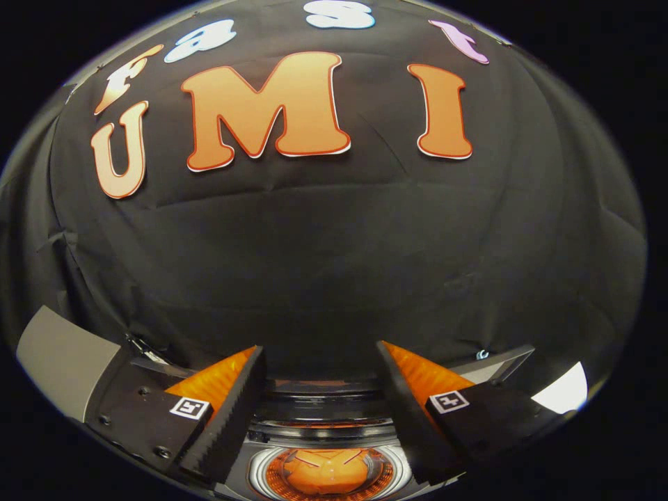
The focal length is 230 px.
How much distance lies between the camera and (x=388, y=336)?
28.09 inches

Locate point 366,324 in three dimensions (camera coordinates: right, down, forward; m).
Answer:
(0.104, 0.263, 0.672)

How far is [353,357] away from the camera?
0.753 meters

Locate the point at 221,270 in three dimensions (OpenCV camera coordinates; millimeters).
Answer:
(-301, 59, 558)

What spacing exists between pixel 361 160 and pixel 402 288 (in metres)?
0.404

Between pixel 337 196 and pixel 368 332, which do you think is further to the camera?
pixel 368 332

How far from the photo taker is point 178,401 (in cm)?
5.5

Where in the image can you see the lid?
(69, 362)

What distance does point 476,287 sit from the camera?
0.658 metres

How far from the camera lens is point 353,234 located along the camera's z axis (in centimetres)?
53.2

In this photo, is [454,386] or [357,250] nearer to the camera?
[454,386]

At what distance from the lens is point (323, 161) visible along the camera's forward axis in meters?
0.447

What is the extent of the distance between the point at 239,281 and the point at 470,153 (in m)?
0.724

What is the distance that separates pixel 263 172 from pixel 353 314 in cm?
50.4

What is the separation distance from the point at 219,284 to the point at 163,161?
0.421m

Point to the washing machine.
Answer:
[325, 424]

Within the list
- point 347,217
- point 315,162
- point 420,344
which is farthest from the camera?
point 420,344

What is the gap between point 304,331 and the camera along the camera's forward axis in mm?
668

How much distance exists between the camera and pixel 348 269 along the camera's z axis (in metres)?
0.574
